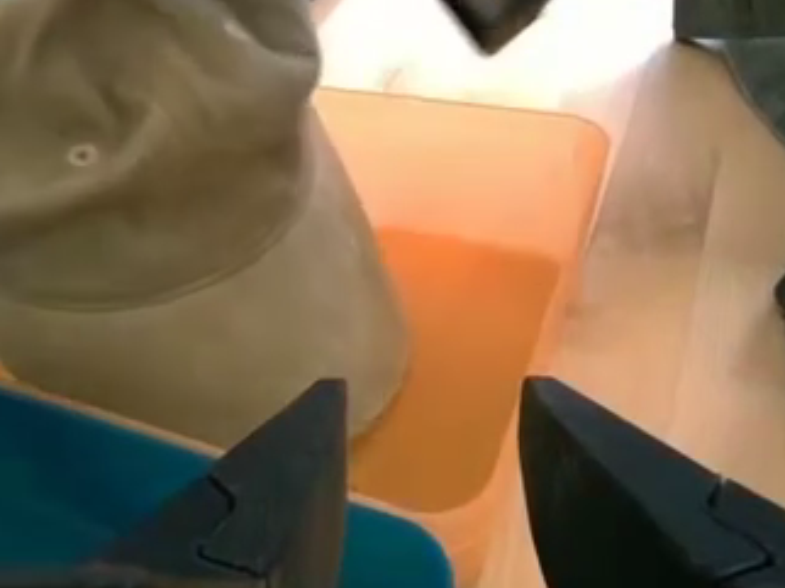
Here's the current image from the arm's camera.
Tell me which way, left or right, the TCP should go for the orange bin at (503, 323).
right
What is the depth gap between the gripper fingertips and the tan hat, along the approach direction only in inches? A rough figure will do. Just the number.
5
How far off is the orange bin from whoever took this picture in inches? A rough figure will do. Just the number.
13
Does the tan hat appear on the left or right relative to the tool tip?
left
